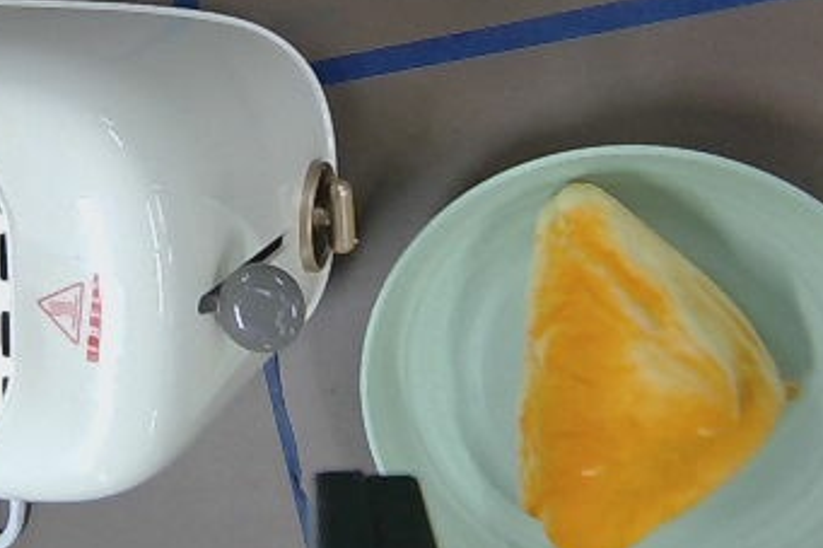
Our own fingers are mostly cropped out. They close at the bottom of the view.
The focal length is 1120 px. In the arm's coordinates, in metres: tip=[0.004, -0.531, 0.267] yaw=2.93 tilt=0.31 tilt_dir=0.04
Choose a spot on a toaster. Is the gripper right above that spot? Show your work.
Toaster: pixel (27, 344)
Spot straight below the gripper: (519, 174)
Offset right in the picture ≈ -0.116 m
Offset up in the picture ≈ -0.022 m
Picture right, in the arm's axes = (cos(yaw), sin(yaw)) = (cos(2.93), sin(2.93)) = (-0.978, 0.210)
Picture up, in the arm's axes = (-sin(yaw), cos(yaw)) = (-0.210, -0.978)
Move = offset right * picture right + offset up * picture up = -0.116 * (-0.978, 0.210) + (-0.022) * (-0.210, -0.978) = (0.118, -0.003) m
Goal = tip + move = (0.004, -0.531) + (0.118, -0.003) = (0.122, -0.534) m
Length of the move = sqrt(0.118^2 + (-0.003)^2) = 0.118 m
Lined up (within 0.02 m)? 0.118 >= 0.02, so no
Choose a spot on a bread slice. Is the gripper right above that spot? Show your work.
Bread slice: pixel (655, 392)
Spot straight below the gripper: (519, 174)
Offset right in the picture ≈ 0.047 m
Offset up in the picture ≈ -0.068 m
Picture right, in the arm's axes = (cos(yaw), sin(yaw)) = (cos(2.93), sin(2.93)) = (-0.978, 0.210)
Picture up, in the arm's axes = (-sin(yaw), cos(yaw)) = (-0.210, -0.978)
Move = offset right * picture right + offset up * picture up = 0.047 * (-0.978, 0.210) + (-0.068) * (-0.210, -0.978) = (-0.032, 0.076) m
Goal = tip + move = (0.004, -0.531) + (-0.032, 0.076) = (-0.028, -0.455) m
Length of the move = sqrt((-0.032)^2 + 0.076^2) = 0.082 m
Lined up (within 0.02 m)? 0.082 >= 0.02, so no
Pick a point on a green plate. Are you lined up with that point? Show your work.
Green plate: pixel (821, 505)
Spot straight below the gripper: (519, 174)
Offset right in the picture ≈ 0.107 m
Offset up in the picture ≈ -0.123 m
Picture right, in the arm's axes = (cos(yaw), sin(yaw)) = (cos(2.93), sin(2.93)) = (-0.978, 0.210)
Picture up, in the arm's axes = (-sin(yaw), cos(yaw)) = (-0.210, -0.978)
Move = offset right * picture right + offset up * picture up = 0.107 * (-0.978, 0.210) + (-0.123) * (-0.210, -0.978) = (-0.079, 0.143) m
Goal = tip + move = (0.004, -0.531) + (-0.079, 0.143) = (-0.075, -0.388) m
Length of the move = sqrt((-0.079)^2 + 0.143^2) = 0.163 m
Lined up (within 0.02 m)? 0.163 >= 0.02, so no
